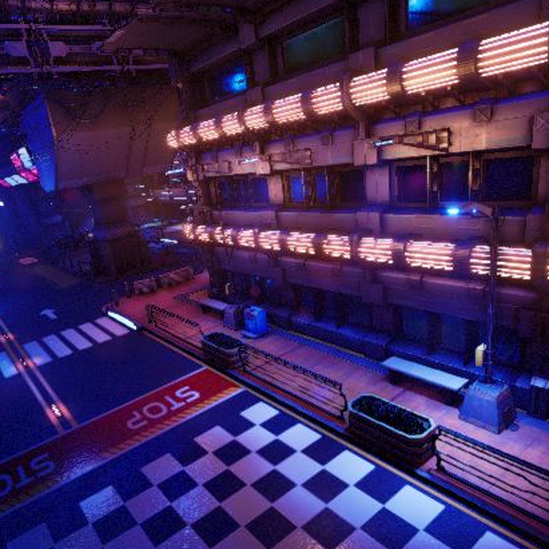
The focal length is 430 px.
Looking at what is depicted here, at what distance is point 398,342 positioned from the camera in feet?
51.5

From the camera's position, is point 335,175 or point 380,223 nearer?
point 380,223

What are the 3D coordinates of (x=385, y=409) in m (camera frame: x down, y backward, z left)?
(3.65, -11.69, -2.90)

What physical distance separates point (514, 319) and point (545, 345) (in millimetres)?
978

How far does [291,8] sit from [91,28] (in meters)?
16.7

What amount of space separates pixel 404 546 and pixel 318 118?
12232 millimetres

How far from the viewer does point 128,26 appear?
14861mm

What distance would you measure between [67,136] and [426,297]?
25.7 meters

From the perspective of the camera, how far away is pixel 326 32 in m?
15.0

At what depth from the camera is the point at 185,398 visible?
49.5ft

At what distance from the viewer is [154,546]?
9085mm

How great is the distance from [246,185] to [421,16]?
9.22 meters

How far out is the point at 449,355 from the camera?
14421 millimetres

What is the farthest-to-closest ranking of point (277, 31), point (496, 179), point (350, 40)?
point (277, 31) → point (350, 40) → point (496, 179)

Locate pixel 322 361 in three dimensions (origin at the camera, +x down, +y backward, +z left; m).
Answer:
(3.36, -16.46, -1.74)

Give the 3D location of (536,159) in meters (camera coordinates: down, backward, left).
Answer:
(-2.73, -11.49, -6.26)

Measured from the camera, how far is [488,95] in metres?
11.4

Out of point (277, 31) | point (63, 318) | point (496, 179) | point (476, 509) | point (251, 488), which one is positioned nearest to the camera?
point (476, 509)

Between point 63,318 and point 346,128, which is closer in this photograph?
point 346,128

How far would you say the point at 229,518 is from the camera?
9744mm

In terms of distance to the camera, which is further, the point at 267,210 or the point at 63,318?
the point at 63,318

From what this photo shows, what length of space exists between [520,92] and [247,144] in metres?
10.2

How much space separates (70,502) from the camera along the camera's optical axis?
414 inches
